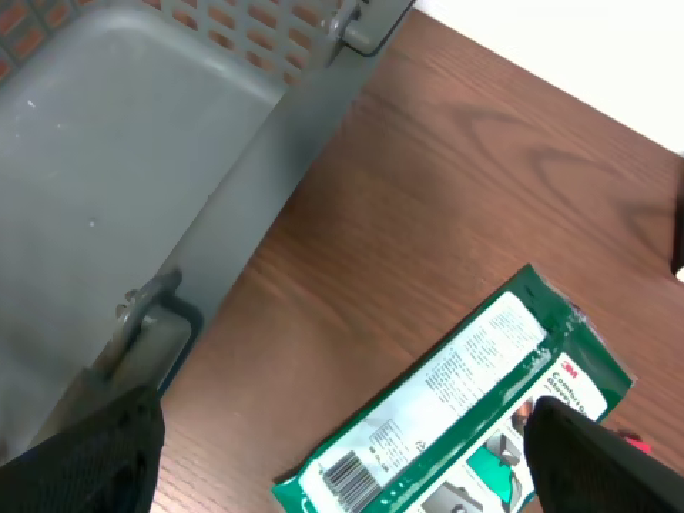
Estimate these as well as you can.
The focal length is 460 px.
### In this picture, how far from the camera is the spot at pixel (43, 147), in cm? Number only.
36.7

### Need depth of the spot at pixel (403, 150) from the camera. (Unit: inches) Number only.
17.7

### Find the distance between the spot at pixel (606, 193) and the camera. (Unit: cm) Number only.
48.2

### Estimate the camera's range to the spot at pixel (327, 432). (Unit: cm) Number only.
36.2

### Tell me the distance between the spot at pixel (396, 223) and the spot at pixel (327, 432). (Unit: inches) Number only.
7.5

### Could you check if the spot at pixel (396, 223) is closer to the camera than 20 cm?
No

